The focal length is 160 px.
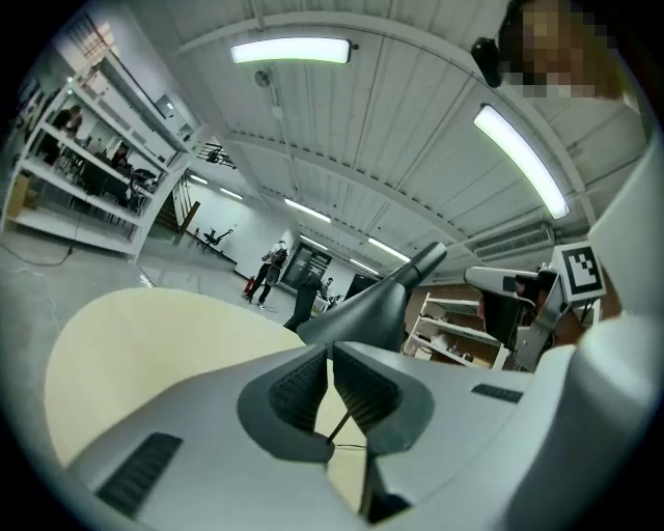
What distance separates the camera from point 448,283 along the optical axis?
3614 mm

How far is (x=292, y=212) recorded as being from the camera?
4889mm

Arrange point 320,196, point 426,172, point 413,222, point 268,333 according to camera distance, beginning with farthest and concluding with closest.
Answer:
1. point 320,196
2. point 413,222
3. point 426,172
4. point 268,333

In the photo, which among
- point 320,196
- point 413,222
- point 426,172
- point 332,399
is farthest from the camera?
point 320,196

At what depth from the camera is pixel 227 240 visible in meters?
4.680

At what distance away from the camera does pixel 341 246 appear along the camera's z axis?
5.444 meters

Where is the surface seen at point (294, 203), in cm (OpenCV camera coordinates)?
(-91.6, -151.2, 360.4)

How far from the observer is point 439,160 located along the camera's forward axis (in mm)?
1453

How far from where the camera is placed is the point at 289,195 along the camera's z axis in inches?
166.02

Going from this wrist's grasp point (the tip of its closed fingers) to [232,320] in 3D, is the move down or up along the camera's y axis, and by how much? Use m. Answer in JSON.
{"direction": "down", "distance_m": 0.223}

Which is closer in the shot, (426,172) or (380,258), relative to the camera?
(426,172)

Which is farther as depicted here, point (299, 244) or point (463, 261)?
point (299, 244)

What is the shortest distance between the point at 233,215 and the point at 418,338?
6240 mm

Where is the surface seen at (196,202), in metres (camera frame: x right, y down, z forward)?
(-4.484, -2.112, 4.068)

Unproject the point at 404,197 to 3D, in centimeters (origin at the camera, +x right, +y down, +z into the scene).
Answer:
(115.9, -111.2, 230.1)

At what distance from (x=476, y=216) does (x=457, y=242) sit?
1.935 feet

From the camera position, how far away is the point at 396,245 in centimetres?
411.8

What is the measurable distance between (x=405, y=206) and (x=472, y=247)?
1503 mm

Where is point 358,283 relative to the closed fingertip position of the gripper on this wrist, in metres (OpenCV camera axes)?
(0.579, 0.334, 3.369)

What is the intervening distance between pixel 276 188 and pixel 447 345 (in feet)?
18.212

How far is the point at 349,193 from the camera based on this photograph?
2.997 meters

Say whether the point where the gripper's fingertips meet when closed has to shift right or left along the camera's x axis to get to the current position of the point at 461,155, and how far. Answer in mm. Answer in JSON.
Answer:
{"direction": "right", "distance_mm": 1407}

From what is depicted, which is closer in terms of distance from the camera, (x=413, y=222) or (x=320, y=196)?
(x=413, y=222)

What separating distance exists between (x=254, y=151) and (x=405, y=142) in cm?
303.2

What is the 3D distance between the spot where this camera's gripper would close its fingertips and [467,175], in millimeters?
2370

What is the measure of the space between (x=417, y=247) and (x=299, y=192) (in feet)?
10.755

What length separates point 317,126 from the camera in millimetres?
1757
